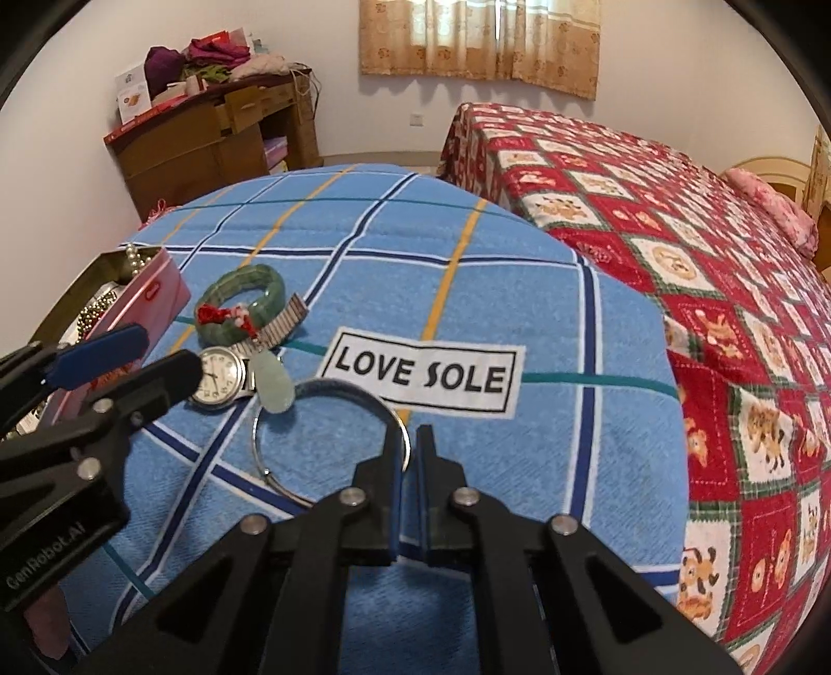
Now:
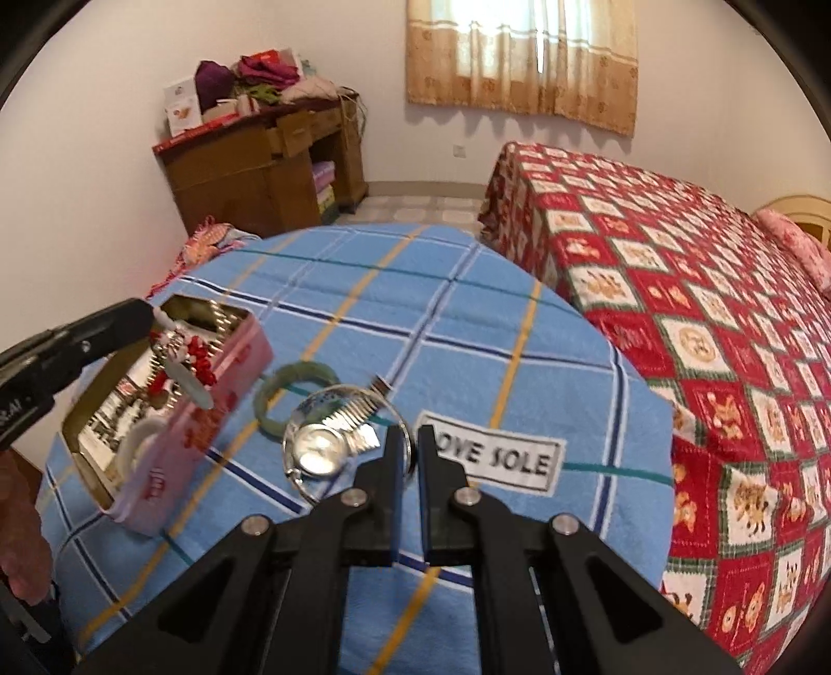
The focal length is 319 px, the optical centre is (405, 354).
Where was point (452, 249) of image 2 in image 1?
[388, 176]
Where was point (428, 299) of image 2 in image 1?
[355, 219]
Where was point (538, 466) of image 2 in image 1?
[489, 382]
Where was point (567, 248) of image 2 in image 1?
[520, 179]
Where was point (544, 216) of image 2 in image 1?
[495, 157]
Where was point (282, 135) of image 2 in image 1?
[231, 110]
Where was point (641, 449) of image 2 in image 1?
[630, 352]
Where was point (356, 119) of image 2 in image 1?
[309, 94]
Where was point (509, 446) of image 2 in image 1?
[449, 359]
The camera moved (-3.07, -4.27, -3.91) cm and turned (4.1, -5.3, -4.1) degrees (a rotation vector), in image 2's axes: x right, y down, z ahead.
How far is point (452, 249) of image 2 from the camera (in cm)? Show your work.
Same point in image 1: (388, 176)
Lens distortion: too large to triangulate
Depth by eye ≈ 33.9 cm
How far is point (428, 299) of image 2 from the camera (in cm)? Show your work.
Same point in image 1: (355, 219)
Lens distortion: too large to triangulate
Depth by eye ≈ 28.1 cm
